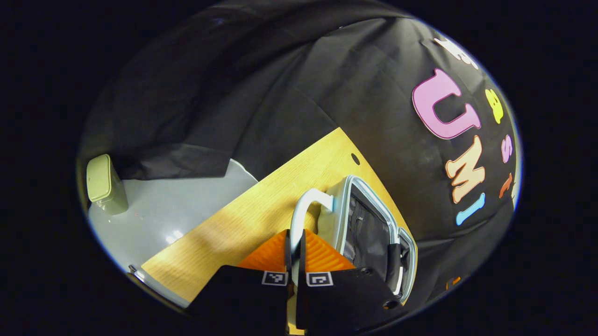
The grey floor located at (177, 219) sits 572 millimeters from the camera.
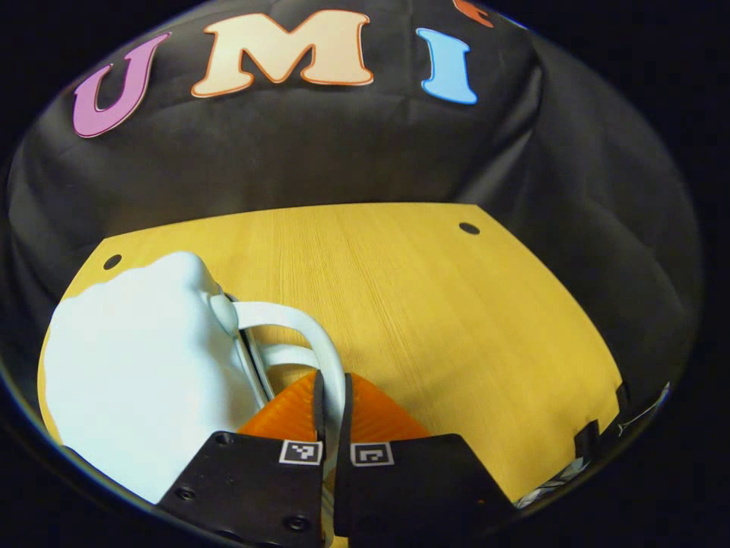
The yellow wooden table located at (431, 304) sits 343 millimeters from the camera.
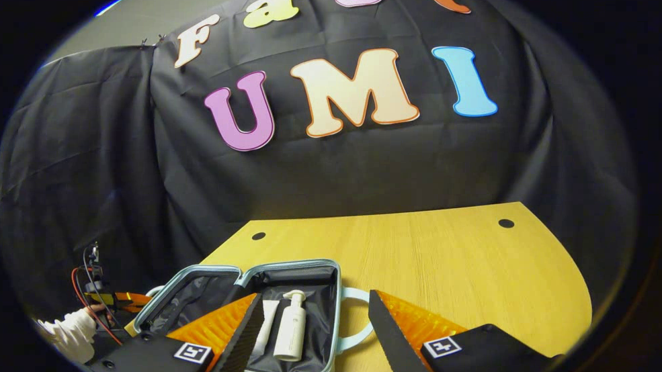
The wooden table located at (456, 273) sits 403 millimeters from the camera.
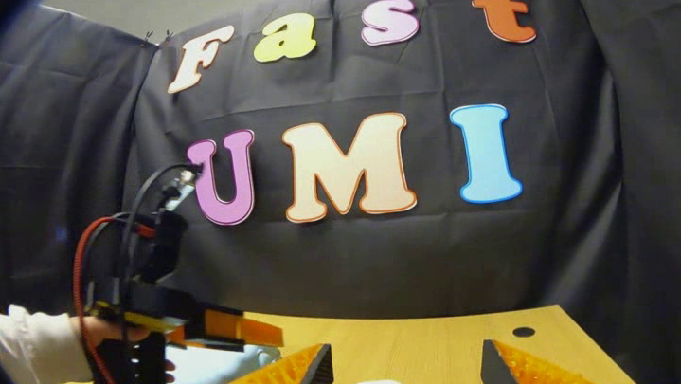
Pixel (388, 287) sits 814 millimeters from the camera.
